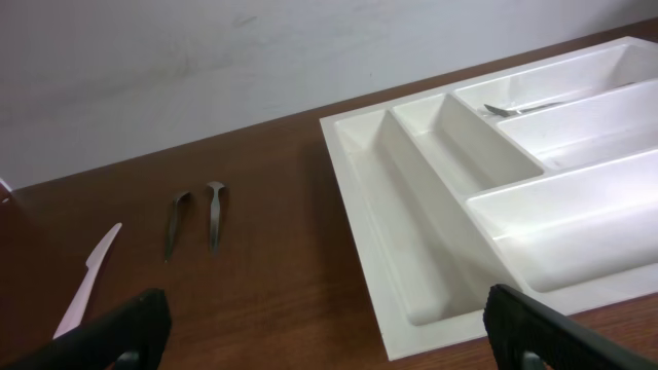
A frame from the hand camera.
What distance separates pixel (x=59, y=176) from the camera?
Depth: 62.0 centimeters.
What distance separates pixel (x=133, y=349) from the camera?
Depth: 7.9 centimeters.
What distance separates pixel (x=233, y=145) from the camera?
Depth: 57.1 centimeters.
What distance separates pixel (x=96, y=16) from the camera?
Depth: 49.7 centimeters.
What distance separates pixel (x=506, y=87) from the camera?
Depth: 45.2 centimeters.
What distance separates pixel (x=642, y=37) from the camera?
Depth: 55.4 centimeters.
